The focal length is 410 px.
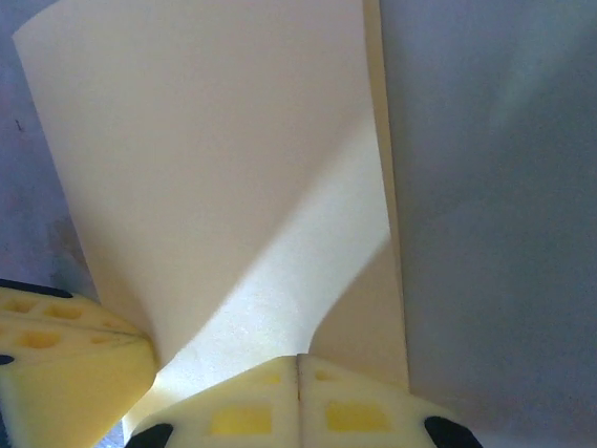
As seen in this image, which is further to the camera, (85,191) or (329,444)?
(85,191)

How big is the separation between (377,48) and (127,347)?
0.321 feet

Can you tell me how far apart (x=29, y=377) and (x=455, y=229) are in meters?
0.095

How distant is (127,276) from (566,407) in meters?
0.109

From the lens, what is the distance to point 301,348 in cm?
9.4

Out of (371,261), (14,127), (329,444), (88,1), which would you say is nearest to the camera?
(329,444)

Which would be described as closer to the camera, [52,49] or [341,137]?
[341,137]

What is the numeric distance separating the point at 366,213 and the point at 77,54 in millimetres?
90

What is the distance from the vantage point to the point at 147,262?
114 millimetres

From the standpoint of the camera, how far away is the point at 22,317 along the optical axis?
11.1 centimetres

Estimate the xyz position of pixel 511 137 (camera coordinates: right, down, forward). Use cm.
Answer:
(3.3, -1.3, 6.3)

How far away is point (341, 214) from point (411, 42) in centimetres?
3.3

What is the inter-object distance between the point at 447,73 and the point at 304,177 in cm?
3.2

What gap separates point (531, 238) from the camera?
6.5cm

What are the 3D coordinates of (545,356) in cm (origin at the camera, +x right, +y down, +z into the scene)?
(4.1, 2.2, 6.8)

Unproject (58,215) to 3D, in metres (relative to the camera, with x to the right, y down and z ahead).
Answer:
(-0.078, -0.003, 0.131)

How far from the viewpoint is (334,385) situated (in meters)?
0.076

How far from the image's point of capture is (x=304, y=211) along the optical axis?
0.084m

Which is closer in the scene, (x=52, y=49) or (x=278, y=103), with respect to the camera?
(x=278, y=103)

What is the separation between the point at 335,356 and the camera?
89 mm

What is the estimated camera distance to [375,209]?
0.076m

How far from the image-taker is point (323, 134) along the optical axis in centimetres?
7.8

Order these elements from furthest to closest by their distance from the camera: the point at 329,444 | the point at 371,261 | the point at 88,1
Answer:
the point at 88,1 > the point at 371,261 > the point at 329,444
